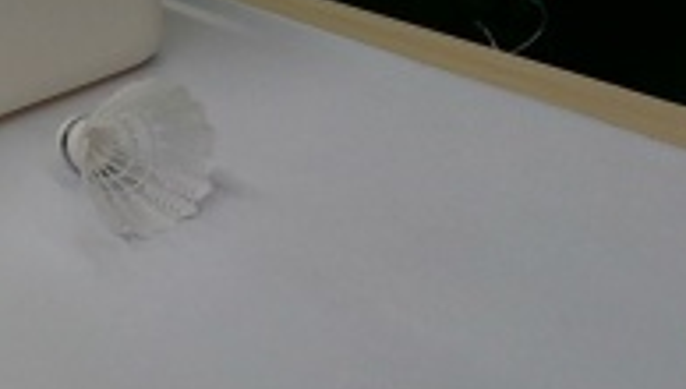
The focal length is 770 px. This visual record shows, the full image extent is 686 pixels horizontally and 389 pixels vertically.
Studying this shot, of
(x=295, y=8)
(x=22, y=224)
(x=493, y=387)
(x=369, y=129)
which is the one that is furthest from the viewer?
(x=295, y=8)

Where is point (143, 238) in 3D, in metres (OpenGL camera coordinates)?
(-0.085, -0.019, -0.321)

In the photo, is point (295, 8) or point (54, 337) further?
point (295, 8)

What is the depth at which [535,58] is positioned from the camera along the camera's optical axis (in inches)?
63.17

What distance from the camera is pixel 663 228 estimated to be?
344 mm

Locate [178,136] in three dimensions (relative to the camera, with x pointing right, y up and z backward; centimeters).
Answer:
(-7.3, 2.6, -33.7)

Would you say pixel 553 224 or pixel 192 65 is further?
pixel 192 65

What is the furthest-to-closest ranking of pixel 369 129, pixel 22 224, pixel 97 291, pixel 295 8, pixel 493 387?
pixel 295 8
pixel 369 129
pixel 22 224
pixel 97 291
pixel 493 387

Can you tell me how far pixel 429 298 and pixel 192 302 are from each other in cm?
9.0

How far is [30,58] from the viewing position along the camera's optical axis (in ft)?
1.287

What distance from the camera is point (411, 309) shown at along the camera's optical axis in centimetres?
29.2

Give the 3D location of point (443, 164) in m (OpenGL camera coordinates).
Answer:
(0.047, 0.014, -0.383)

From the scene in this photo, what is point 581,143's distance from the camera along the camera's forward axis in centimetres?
40.3

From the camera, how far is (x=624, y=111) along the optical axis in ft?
1.529

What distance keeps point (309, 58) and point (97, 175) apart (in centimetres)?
18.8

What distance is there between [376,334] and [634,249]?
12.0cm

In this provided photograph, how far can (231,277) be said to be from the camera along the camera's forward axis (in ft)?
0.993

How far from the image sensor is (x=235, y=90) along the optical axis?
443mm

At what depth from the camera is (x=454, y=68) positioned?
0.518 metres

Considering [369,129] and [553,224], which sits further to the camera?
[369,129]

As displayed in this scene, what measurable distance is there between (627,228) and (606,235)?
0.011 metres

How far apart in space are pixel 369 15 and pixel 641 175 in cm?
27.5

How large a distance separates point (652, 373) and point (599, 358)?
0.017 metres
